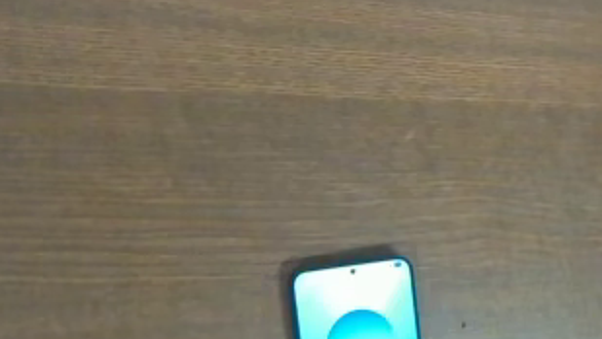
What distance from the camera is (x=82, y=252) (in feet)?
1.125

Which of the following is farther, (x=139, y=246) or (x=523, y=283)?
(x=523, y=283)

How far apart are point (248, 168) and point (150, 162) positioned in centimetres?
5.4

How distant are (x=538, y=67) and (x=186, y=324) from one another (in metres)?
0.285

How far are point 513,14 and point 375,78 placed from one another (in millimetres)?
113

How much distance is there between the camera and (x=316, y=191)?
378 millimetres

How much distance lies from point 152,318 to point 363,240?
12.9 cm

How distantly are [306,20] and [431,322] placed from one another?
20.0 cm

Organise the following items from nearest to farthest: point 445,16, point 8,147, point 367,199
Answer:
point 8,147 < point 367,199 < point 445,16

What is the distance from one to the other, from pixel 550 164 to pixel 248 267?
0.216 m

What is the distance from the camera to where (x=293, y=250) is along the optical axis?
370 millimetres

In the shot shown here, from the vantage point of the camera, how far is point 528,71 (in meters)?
0.425

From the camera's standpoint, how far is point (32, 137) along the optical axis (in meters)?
0.345

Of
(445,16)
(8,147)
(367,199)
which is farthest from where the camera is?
(445,16)

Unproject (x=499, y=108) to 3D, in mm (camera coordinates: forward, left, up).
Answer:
(416, -132, 40)

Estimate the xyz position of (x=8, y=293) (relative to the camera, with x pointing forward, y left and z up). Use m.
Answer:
(0.332, 0.149, -0.064)

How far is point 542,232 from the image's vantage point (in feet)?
1.352

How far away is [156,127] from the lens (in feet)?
1.184

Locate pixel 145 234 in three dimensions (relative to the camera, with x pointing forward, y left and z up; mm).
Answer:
(352, 84, -36)

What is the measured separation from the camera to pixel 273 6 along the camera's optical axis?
38.7cm

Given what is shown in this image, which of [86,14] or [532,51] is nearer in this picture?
[86,14]

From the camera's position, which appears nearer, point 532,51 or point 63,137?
point 63,137

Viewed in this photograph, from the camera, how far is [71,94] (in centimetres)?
35.3
